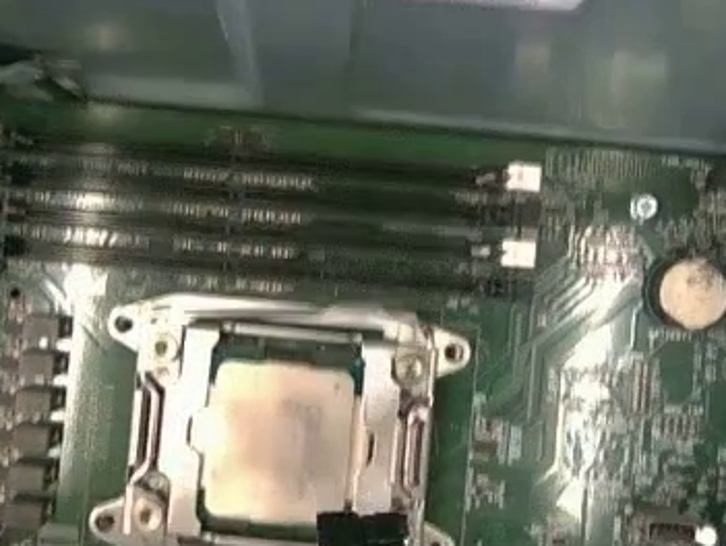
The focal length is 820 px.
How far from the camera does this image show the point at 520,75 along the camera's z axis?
17.9 centimetres

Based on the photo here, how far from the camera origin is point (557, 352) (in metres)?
0.240

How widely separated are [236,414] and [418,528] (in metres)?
0.059

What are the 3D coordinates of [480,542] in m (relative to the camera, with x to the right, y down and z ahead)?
(0.033, 0.076, 0.238)

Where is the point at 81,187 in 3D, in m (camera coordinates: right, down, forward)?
(-0.080, -0.024, 0.228)

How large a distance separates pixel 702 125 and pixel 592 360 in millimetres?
72

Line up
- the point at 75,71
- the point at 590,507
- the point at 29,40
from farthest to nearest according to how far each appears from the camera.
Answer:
the point at 590,507 → the point at 75,71 → the point at 29,40

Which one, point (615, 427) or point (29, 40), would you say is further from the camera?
point (615, 427)

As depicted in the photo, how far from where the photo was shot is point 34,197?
0.225m

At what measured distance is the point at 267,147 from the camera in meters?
0.233

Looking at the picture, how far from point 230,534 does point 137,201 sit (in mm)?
96

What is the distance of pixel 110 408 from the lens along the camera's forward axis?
0.752ft

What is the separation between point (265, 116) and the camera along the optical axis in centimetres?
23.4

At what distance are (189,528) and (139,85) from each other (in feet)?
0.405

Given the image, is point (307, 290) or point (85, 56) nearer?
point (85, 56)

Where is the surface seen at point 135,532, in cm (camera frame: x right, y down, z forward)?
(-6.3, 7.2, 22.8)

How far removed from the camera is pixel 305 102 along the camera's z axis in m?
0.220

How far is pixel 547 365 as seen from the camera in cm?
24.0

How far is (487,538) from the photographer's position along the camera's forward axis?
23.8 cm

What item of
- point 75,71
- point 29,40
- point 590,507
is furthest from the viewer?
point 590,507

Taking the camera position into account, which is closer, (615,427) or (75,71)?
(75,71)

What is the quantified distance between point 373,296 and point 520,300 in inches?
1.65

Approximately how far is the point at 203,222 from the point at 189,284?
1.8 cm
